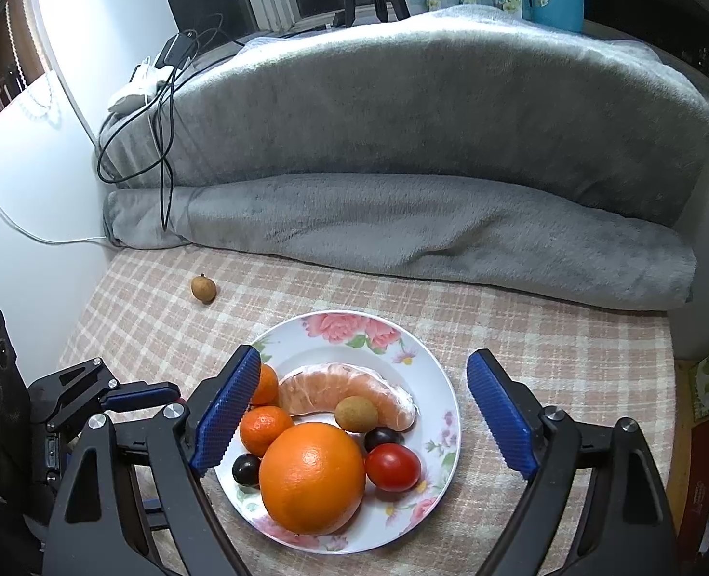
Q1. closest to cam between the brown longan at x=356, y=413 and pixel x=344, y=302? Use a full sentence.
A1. Of pixel x=344, y=302 and the brown longan at x=356, y=413, the one nearer the lens is the brown longan at x=356, y=413.

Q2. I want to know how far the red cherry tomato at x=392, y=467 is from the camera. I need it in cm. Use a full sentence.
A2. The estimated depth of the red cherry tomato at x=392, y=467 from the camera is 14.4 centimetres.

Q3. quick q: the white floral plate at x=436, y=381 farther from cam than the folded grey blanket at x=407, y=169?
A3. no

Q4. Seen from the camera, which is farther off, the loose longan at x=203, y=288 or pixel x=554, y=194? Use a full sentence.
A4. Checking the loose longan at x=203, y=288 against pixel x=554, y=194, the farther from the camera turns out to be the loose longan at x=203, y=288.

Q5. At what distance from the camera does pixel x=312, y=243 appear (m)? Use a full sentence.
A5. The camera sees pixel x=312, y=243 at a depth of 0.286 metres.

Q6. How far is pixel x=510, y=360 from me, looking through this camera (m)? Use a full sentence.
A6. The estimated depth of pixel x=510, y=360 from the camera is 0.204 metres.

